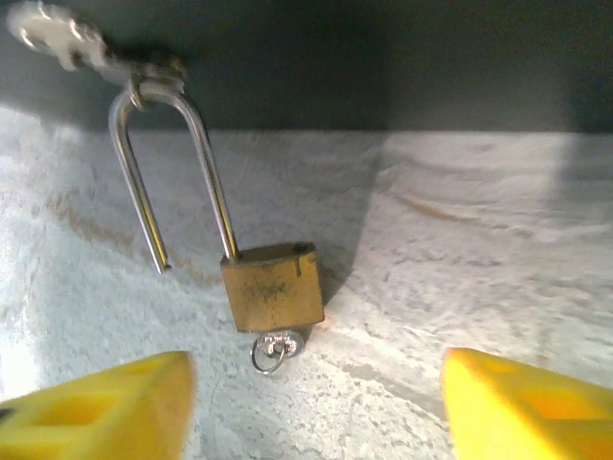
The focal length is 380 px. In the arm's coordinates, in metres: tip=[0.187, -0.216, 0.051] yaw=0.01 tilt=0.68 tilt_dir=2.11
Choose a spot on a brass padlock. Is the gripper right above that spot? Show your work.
Brass padlock: pixel (273, 287)
Going straight down, the gripper lands at: (355, 348)
Error right in the image ≈ -0.019 m
Error up in the image ≈ 0.020 m
Image right, in the arm's axes = (cos(yaw), sin(yaw)) = (cos(0.01), sin(0.01)) = (1.000, 0.010)
Image up, in the arm's axes = (-sin(yaw), cos(yaw)) = (-0.010, 1.000)
Move = error right × image right + error up × image up = -0.019 × (1.000, 0.010) + 0.020 × (-0.010, 1.000) = (-0.019, 0.020) m
New position = tip + move = (0.187, -0.216) + (-0.019, 0.020) = (0.168, -0.196) m
Length of the move = √((-0.019)² + 0.020²) = 0.028 m
Lined up (within 0.02 m)? 0.028 ≥ 0.02, so no
